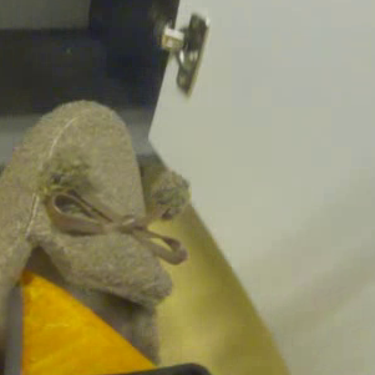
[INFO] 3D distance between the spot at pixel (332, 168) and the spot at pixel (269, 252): 7.1 centimeters
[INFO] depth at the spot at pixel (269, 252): 23.8 centimeters
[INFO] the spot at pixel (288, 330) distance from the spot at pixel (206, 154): 14.3 centimeters
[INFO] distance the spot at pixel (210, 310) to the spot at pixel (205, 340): 3.5 centimeters
